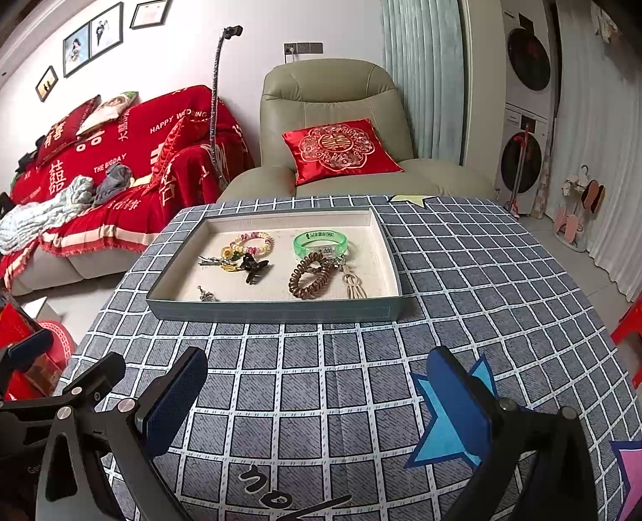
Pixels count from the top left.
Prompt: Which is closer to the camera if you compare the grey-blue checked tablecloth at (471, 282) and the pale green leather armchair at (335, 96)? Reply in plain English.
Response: Looking at the grey-blue checked tablecloth at (471, 282) and the pale green leather armchair at (335, 96), what sits nearer the lens is the grey-blue checked tablecloth.

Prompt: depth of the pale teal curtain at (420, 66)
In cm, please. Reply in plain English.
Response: The range from the camera to the pale teal curtain at (420, 66) is 101.3 cm.

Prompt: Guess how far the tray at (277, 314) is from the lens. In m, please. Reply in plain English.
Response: Along the camera's viewing axis, the tray at (277, 314) is 0.258 m out.

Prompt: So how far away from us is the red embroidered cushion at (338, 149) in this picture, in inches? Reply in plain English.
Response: The red embroidered cushion at (338, 149) is at a depth of 38.3 in.

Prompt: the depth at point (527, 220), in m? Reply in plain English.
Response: Point (527, 220) sits 1.676 m from the camera.

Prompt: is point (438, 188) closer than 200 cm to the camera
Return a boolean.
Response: true

